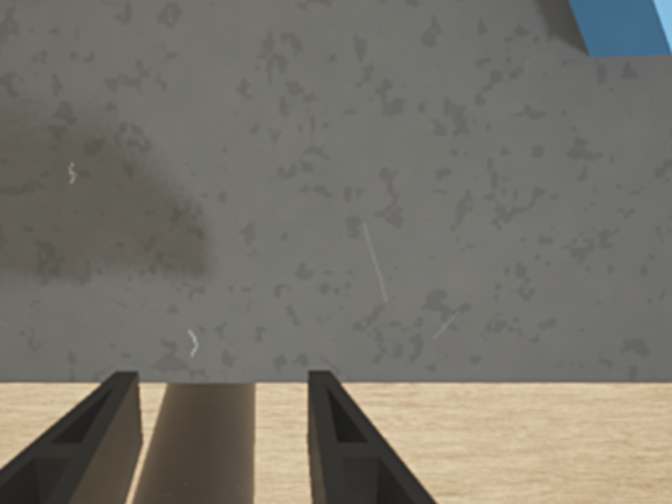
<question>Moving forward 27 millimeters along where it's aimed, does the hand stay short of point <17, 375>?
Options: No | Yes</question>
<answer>Yes</answer>
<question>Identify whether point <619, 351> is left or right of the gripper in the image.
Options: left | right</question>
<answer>right</answer>
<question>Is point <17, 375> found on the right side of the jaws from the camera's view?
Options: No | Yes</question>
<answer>No</answer>
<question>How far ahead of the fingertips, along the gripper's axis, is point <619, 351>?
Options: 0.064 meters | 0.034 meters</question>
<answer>0.064 meters</answer>
